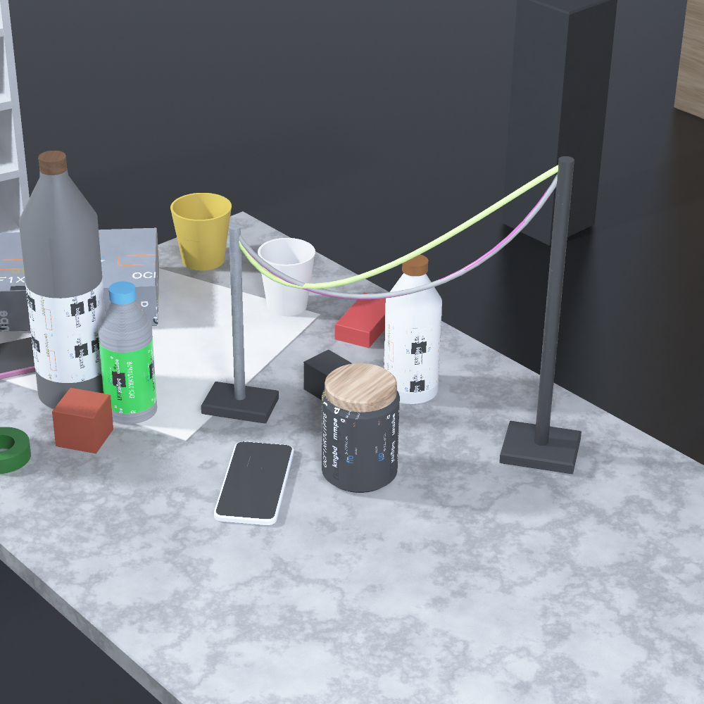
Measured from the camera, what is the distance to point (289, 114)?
14.420 ft

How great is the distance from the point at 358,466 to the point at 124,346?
30.6cm

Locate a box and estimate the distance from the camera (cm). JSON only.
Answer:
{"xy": [362, 322], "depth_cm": 206.0}

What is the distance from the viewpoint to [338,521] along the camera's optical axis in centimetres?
175.7

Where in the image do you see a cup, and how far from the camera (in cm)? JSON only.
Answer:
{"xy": [201, 229], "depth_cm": 217.0}

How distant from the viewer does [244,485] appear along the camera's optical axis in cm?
179.6

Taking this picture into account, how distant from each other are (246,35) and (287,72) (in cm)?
30.7

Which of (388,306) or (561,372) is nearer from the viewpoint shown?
(388,306)

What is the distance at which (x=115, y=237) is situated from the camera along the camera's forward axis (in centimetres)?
216.4

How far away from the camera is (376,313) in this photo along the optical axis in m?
2.08

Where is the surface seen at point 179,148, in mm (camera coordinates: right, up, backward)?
(-445, 527, -4210)

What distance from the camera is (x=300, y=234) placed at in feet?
12.53

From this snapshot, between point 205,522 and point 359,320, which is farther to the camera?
point 359,320

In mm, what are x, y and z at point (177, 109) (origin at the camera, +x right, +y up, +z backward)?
(-473, 658, -4415)

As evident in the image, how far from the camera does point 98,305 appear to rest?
187.8 centimetres

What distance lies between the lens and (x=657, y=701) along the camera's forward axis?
5.029 feet

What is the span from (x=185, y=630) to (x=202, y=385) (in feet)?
1.43

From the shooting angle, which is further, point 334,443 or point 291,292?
point 291,292

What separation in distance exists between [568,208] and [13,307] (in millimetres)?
754
